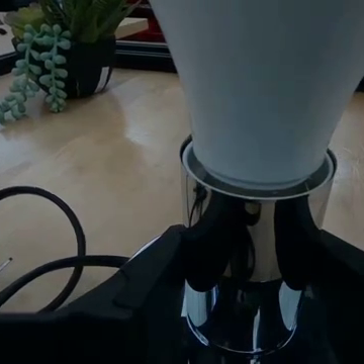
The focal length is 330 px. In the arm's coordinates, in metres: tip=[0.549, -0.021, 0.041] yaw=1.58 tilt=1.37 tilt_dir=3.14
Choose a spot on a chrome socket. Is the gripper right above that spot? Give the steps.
Chrome socket: at (257, 258)
Going straight down, the gripper lands at: (236, 321)
Gap right in the picture: about 0.001 m
Gap up in the picture: about -0.020 m, ignoring height (the point only appears above the landing spot because of the viewpoint)
Picture right, in the arm's axes = (cos(yaw), sin(yaw)) = (cos(1.58), sin(1.58)) = (-0.009, 1.000)
Picture up, in the arm's axes = (-sin(yaw), cos(yaw)) = (-1.000, -0.009)
Move = gap right * picture right + gap up * picture up = 0.001 * (-0.009, 1.000) + (-0.020) * (-1.000, -0.009) = (0.020, 0.001) m
Goal = tip + move = (0.549, -0.021) + (0.020, 0.001) = (0.569, -0.020) m
Length of the move = sqrt(0.020^2 + 0.001^2) = 0.02002 m
Lined up (within 0.02 m)? 0.02002 >= 0.02, so no
